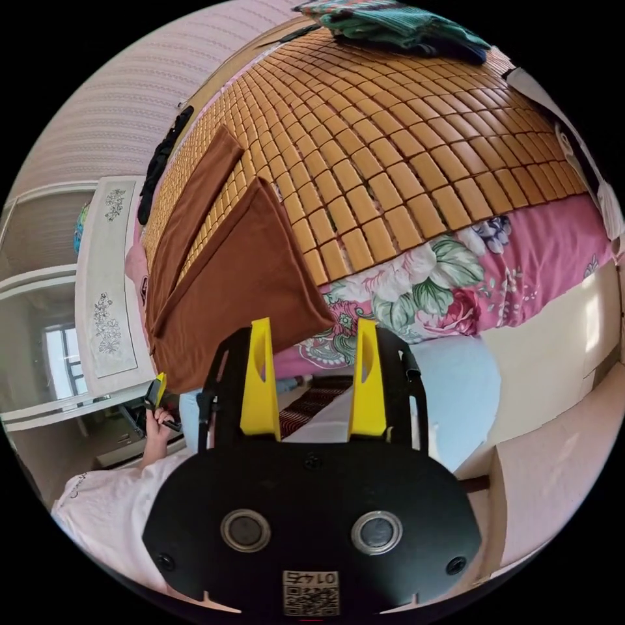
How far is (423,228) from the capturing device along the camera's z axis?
10.8 centimetres

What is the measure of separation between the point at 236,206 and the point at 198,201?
16.9 cm

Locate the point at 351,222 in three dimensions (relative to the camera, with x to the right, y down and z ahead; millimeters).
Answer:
(33, -77, 136)

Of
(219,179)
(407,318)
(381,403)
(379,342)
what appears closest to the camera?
(381,403)

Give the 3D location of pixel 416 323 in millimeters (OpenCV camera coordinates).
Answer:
(85, 5, 133)

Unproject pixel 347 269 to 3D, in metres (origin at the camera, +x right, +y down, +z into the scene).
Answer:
(0.030, -0.039, 0.144)

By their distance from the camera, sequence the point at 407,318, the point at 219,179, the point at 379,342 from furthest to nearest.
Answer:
1. the point at 219,179
2. the point at 407,318
3. the point at 379,342

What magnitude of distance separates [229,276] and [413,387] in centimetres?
23.6

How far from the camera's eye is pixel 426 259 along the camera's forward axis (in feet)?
0.374

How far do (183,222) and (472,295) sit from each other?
48.8cm

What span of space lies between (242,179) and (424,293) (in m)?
0.257

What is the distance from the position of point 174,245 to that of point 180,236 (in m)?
0.040

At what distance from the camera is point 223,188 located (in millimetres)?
228

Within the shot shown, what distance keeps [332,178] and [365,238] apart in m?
0.067

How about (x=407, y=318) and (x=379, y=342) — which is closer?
(x=379, y=342)

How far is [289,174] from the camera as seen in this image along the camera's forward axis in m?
0.160

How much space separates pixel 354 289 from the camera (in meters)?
0.148

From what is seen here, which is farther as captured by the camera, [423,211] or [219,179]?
[219,179]

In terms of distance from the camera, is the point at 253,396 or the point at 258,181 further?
the point at 258,181

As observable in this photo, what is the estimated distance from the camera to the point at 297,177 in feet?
0.509

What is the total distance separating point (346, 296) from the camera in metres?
0.153

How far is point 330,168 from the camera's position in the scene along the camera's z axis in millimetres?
136

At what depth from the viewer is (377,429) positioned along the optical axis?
5.7 cm
